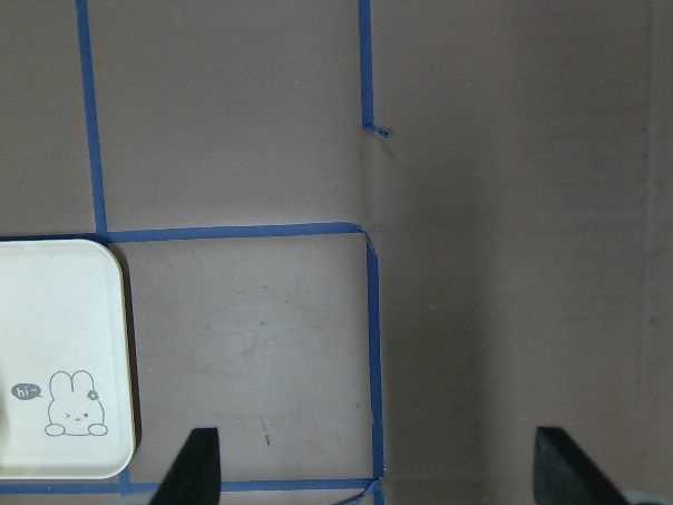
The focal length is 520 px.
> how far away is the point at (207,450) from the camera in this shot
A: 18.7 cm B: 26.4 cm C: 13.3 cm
C
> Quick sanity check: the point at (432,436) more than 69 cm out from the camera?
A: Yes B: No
B
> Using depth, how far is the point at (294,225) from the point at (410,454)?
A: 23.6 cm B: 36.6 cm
A
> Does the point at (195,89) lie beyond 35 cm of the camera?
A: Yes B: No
A
